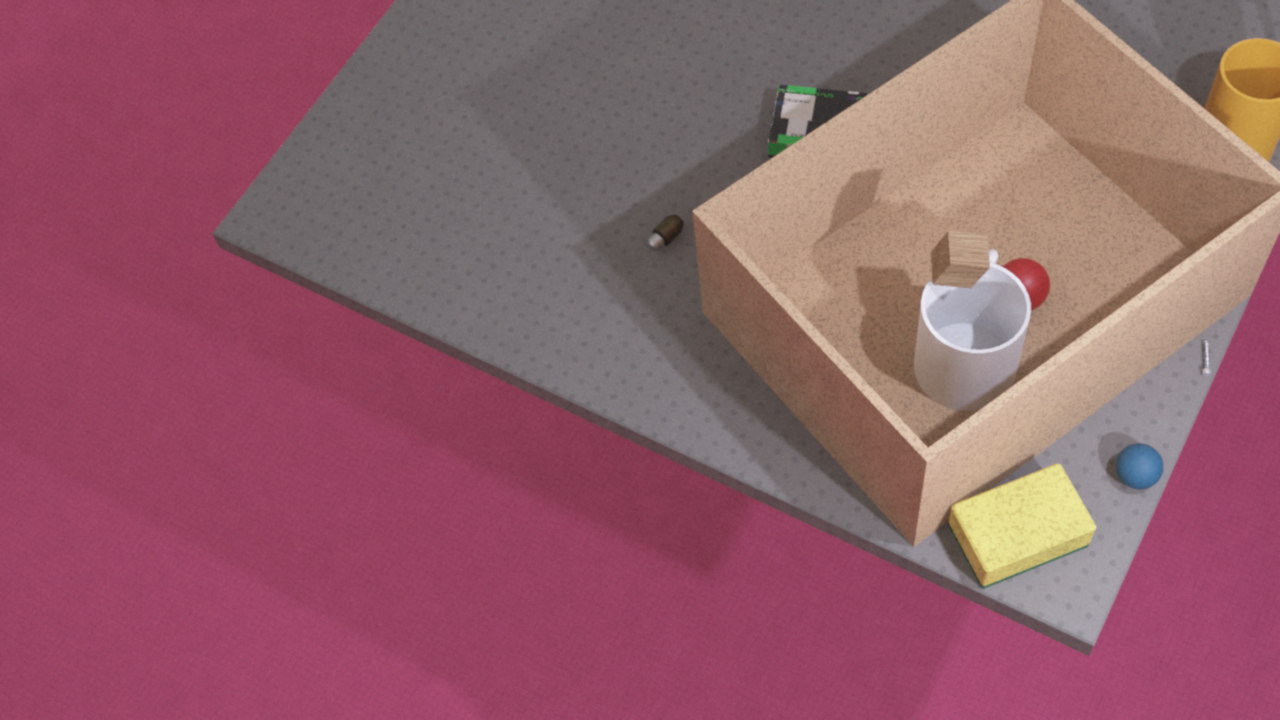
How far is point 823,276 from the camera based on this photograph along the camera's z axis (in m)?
1.531

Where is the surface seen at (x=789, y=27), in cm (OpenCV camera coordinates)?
(15.5, -34.4, 168.4)

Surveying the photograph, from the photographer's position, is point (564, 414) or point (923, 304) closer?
point (923, 304)

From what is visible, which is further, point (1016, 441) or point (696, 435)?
point (696, 435)

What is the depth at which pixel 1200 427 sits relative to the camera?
241.5 centimetres

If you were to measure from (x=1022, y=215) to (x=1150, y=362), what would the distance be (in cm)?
19.6

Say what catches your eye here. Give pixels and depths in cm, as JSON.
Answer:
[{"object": "sponge", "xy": [1021, 525], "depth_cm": 135.3}, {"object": "mug", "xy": [973, 328], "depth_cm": 148.6}]

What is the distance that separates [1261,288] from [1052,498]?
1331mm

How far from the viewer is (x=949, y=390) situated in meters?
1.426

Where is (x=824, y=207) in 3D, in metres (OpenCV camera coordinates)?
(0.171, -0.141, 1.506)

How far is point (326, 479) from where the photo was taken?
2.501 meters

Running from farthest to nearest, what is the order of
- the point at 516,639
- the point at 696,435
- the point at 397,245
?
the point at 516,639 → the point at 397,245 → the point at 696,435

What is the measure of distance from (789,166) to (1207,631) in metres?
1.211

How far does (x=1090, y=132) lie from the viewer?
5.045 ft

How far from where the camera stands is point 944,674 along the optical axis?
2268mm

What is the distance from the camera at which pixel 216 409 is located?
2579mm

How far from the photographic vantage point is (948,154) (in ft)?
5.204

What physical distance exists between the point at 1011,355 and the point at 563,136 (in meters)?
0.521
